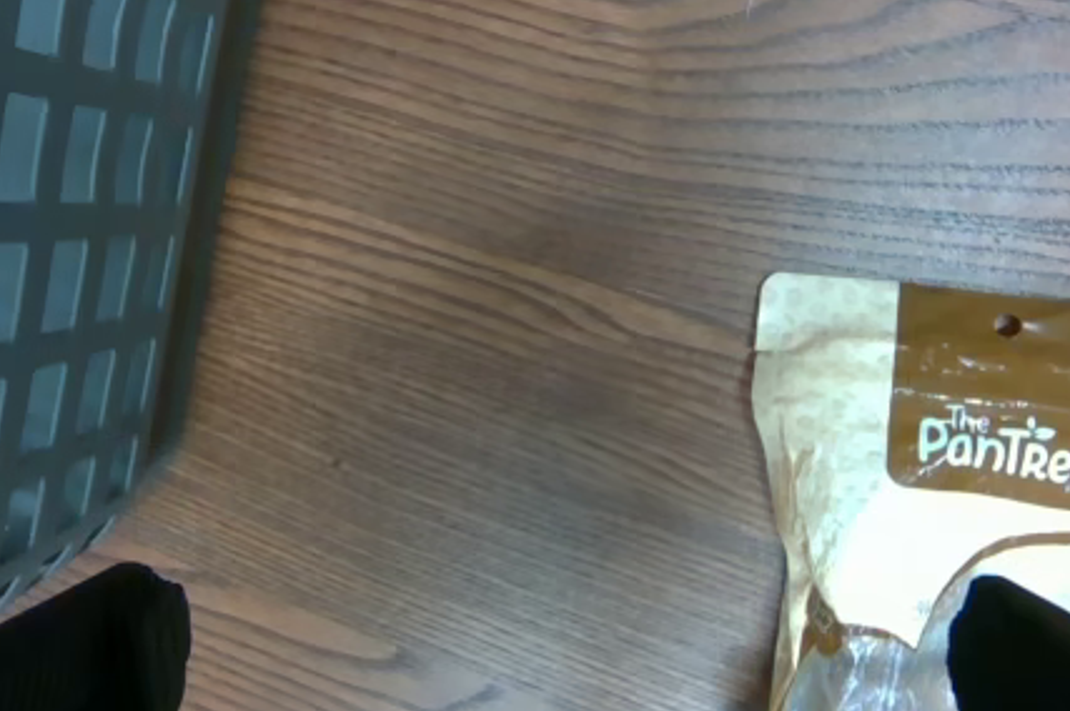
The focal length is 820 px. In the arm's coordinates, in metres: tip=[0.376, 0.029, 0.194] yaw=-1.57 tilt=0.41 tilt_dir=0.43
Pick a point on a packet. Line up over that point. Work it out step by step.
Packet: at (1016, 436)
Going straight down, the gripper lands at: (658, 374)
Gap right in the image ≈ 0.110 m
Gap up in the image ≈ -0.012 m
Image right, in the arm's axes = (cos(yaw), sin(yaw)) = (cos(-1.57), sin(-1.57)) = (0.001, -1.000)
Image up, in the arm's axes = (-sin(yaw), cos(yaw)) = (1.000, 0.001)
Move = gap right · image right + gap up · image up = 0.110 · (0.001, -1.000) + (-0.012) · (1.000, 0.001) = (-0.012, -0.110) m
Target = tip + move = (0.376, 0.029) + (-0.012, -0.110) = (0.364, -0.081) m
Distance to move = √((-0.012)² + (-0.110)²) = 0.111 m
Lined up before the move (within 0.02 m)? 0.111 ≥ 0.02, so no
